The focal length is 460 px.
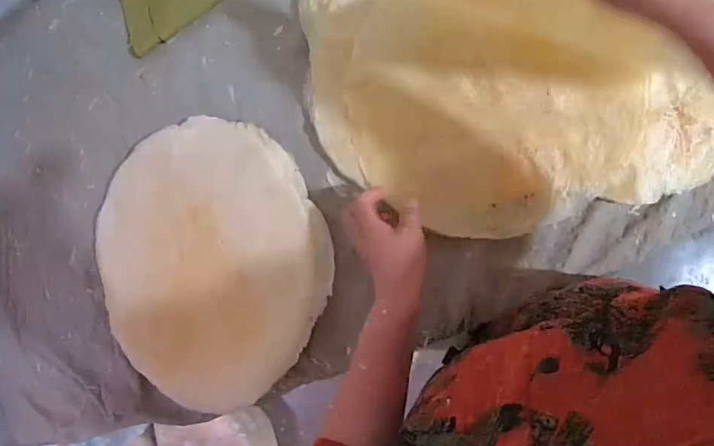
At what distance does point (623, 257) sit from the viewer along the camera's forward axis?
48.5 centimetres

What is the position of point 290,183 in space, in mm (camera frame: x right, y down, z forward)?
(-82, -47, 563)

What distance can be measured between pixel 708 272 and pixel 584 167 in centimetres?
95.7

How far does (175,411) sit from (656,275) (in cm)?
119.2

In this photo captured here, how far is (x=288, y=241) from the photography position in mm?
553

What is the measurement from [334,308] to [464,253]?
16.9 cm

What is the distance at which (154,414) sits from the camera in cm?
61.9

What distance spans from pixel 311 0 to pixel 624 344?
0.562 meters

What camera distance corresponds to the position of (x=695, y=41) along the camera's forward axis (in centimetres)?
20.7

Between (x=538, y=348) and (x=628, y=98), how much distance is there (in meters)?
0.334

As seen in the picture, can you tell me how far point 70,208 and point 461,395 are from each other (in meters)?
0.710

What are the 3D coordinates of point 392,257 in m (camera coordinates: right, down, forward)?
(0.033, 0.032, 0.426)

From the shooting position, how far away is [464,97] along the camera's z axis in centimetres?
51.4

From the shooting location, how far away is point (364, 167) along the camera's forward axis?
555mm

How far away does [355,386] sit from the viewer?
0.414 m

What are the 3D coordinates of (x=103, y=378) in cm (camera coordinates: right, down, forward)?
(-42.1, 24.4, 63.2)

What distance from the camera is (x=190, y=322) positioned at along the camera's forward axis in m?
0.574

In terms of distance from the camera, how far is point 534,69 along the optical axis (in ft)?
1.580
